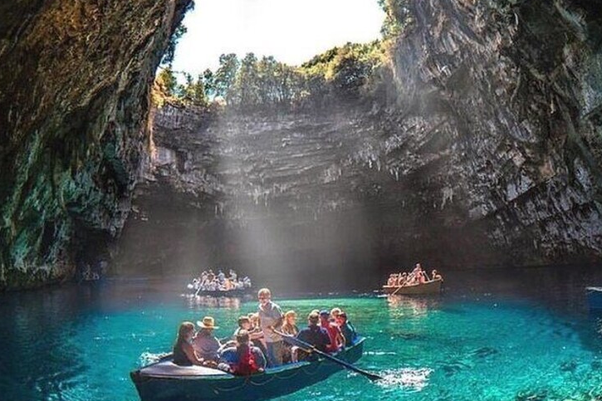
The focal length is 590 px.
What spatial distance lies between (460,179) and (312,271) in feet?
46.4

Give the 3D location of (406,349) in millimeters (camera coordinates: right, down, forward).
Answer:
(2442, 3439, 13736)

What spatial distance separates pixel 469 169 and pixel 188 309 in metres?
16.8

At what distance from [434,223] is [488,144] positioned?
995 centimetres

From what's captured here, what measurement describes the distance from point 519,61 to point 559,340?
11107 millimetres

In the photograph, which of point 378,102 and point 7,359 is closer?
point 7,359

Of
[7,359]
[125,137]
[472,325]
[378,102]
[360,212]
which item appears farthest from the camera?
[360,212]

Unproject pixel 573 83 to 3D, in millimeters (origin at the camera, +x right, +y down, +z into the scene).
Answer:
(8923, -3836, 19300)

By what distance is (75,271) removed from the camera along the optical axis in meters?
36.5

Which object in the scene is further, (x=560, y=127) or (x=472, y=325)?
(x=560, y=127)

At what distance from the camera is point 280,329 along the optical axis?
38.8 feet

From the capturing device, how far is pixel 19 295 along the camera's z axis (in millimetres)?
28011

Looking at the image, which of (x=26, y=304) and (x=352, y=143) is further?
(x=352, y=143)

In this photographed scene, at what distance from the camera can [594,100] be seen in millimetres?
19049

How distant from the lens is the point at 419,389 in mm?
10348

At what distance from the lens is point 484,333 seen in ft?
50.5

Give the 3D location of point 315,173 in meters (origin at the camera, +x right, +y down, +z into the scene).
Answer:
(0.88, -1.61, 34.89)

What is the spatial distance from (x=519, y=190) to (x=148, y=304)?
60.7 ft

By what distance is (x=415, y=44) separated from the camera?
27674 millimetres

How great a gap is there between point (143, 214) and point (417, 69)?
1976 cm

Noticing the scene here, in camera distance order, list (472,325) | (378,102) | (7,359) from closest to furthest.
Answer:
(7,359), (472,325), (378,102)

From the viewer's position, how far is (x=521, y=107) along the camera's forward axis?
23662 mm

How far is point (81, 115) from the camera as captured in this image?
681 inches
